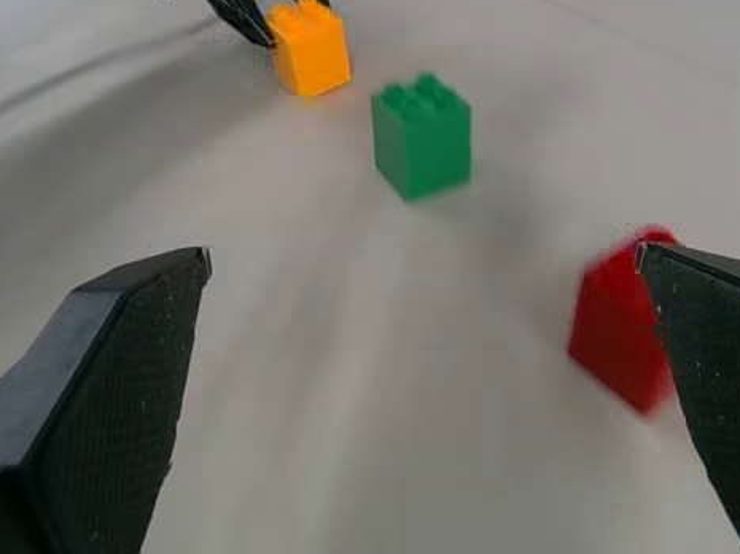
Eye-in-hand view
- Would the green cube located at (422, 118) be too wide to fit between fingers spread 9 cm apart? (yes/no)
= No.
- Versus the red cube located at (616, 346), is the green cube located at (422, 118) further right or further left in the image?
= left
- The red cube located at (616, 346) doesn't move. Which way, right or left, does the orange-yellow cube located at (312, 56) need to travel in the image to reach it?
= right
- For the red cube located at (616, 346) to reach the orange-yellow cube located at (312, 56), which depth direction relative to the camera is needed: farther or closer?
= farther
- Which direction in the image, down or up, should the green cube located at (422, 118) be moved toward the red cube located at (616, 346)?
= down
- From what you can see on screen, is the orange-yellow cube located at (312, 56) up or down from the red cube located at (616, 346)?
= up
